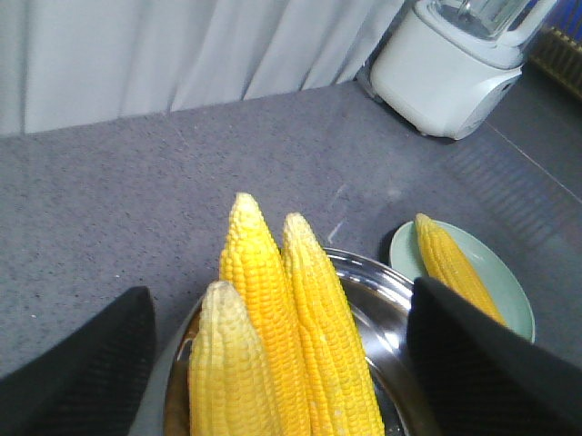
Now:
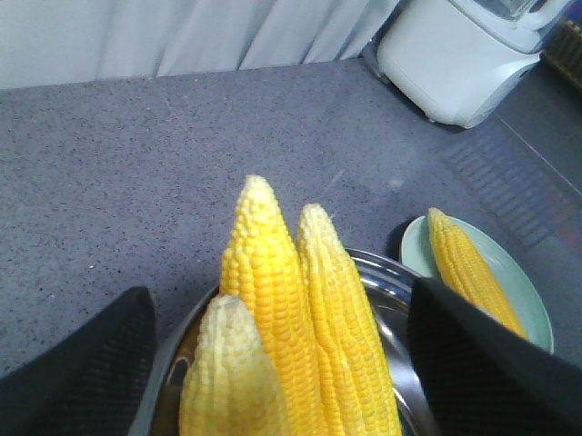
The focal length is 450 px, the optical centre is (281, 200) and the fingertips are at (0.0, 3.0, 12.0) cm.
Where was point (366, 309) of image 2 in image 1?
[340, 295]
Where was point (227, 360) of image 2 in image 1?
[221, 327]
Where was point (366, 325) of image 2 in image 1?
[340, 308]
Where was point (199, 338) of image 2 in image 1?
[201, 313]
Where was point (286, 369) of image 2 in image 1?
[272, 341]
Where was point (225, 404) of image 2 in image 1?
[221, 360]
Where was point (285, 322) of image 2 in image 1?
[269, 303]
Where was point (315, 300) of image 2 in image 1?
[297, 289]
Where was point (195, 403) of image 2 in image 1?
[199, 361]
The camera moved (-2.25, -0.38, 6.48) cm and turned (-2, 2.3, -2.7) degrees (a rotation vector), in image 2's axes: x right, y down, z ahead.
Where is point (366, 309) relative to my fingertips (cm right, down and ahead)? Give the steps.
Match in image 1: (340, 295)
Lens distortion: small
Without the rotation = (340, 295) rotated by (2, -2.3, 2.7) degrees = (317, 281)
Disparity in x = 317 − 366 = -49 px
Pixels from centre = 317 − 281 = 36 px
Depth = (focal length × move right − pixels from centre × move ahead) ÷ disparity = (450 × (-2.25) − 36 × 6.48) ÷ (-49) = (-1012.5 − 233.28) ÷ (-49) = -1245.78 ÷ (-49) = 25.4 cm
Right of the camera = (x − centre x) × depth ÷ focal length = (366 − 281) × 25.4 ÷ 450 = 4.8 cm
Down from the camera = (y − centre y) × depth ÷ focal length = (309 − 200) × 25.4 ÷ 450 = 6.2 cm
Offset = (right, down, depth) − fingertips = (4.8, 6.2, 25.4) − (0.0, 3.0, 12.0) = (4.8, 3.2, 13.4) cm
Between the fingers? no
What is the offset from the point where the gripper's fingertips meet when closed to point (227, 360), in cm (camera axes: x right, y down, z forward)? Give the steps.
Match in image 1: (221, 327)
Lens distortion: small
Without the rotation = (221, 327) rotated by (2, -2.3, 2.7) degrees = (198, 308)
Disparity in y = 308 − 360 = -52 px
Pixels from centre = 308 − 200 = 108 px
Depth = (focal length × move down − pixels from centre × move ahead) ÷ disparity = (450 × (-0.38) − 108 × 6.48) ÷ (-52) = (-171 − 699.84) ÷ (-52) = -870.84 ÷ (-52) = 16.7 cm
Right of the camera = (x − centre x) × depth ÷ focal length = (227 − 281) × 16.7 ÷ 450 = -2.0 cm
Down from the camera = (y − centre y) × depth ÷ focal length = (360 − 200) × 16.7 ÷ 450 = 5.9 cm
Offset = (right, down, depth) − fingertips = (-2.0, 5.9, 16.7) − (0.0, 3.0, 12.0) = (-2.0, 2.9, 4.7) cm
Between the fingers? no
